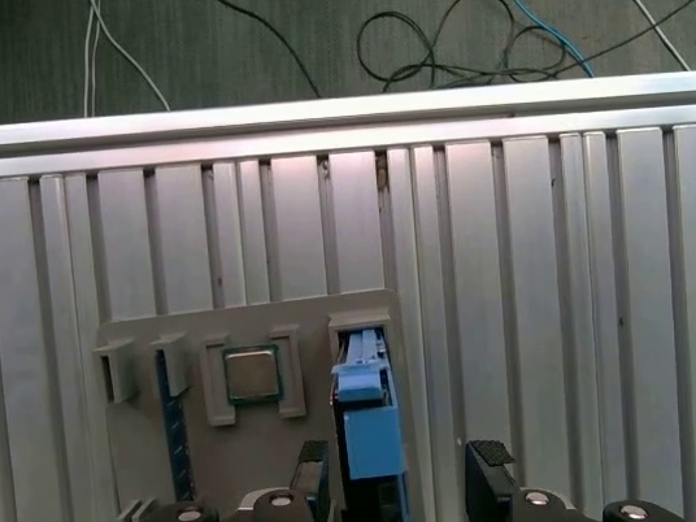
What distance separates the point at (372, 213) from the point at (400, 5)?
(1) 100.7 centimetres
(2) 70.8 centimetres
(3) 49.7 centimetres
1
Distance from camera to the point at (149, 223): does it exceed 20 centimetres?
(1) No
(2) Yes
2
How much distance separates the camera from the point at (155, 270)?
(1) 18.8 centimetres
(2) 36.3 centimetres
(3) 5.1 centimetres
(4) 9.8 centimetres
2
Does the point at (400, 5) sit beyond the 68 centimetres mark from the camera?
(1) No
(2) Yes
2
How far does the camera sit from the point at (295, 221)?
(1) 369.7 centimetres
(2) 77.9 centimetres
(3) 169.7 centimetres
(4) 35.7 centimetres
4
In this picture, how far from the camera is the point at (372, 213)?
(1) 35.6 centimetres
(2) 59.0 centimetres
1
